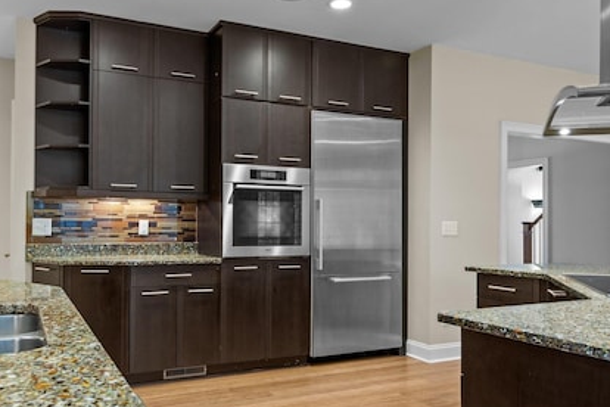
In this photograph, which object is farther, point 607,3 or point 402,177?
point 402,177

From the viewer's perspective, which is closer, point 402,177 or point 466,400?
point 466,400

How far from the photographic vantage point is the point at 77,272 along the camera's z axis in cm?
358

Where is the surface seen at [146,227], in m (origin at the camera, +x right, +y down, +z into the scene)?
(-1.26, 0.19, 4.29)

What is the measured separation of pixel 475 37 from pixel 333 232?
191 cm

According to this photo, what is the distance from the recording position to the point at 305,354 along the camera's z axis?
427cm

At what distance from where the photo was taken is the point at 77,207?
13.4 feet

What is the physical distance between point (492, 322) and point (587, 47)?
3986mm

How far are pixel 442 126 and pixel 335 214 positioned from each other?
47.4 inches

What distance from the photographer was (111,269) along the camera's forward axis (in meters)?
3.66

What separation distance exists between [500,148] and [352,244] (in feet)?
5.40

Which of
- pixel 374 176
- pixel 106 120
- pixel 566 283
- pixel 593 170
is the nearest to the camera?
pixel 566 283

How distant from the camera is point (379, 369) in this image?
167 inches

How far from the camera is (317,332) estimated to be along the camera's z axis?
4.31 metres

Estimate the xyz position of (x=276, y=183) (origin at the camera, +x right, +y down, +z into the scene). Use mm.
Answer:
(-225, -150, 4206)

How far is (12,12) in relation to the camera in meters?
3.83

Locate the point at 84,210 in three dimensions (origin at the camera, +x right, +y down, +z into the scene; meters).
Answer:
(-1.69, 0.05, 4.10)

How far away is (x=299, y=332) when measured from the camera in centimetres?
425

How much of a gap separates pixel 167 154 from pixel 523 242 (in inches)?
281

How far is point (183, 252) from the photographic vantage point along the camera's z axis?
14.4ft

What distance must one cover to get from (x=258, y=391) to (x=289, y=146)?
1850 millimetres

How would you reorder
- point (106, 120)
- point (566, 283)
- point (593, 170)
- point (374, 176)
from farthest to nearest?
1. point (593, 170)
2. point (374, 176)
3. point (106, 120)
4. point (566, 283)

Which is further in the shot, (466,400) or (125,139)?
(125,139)
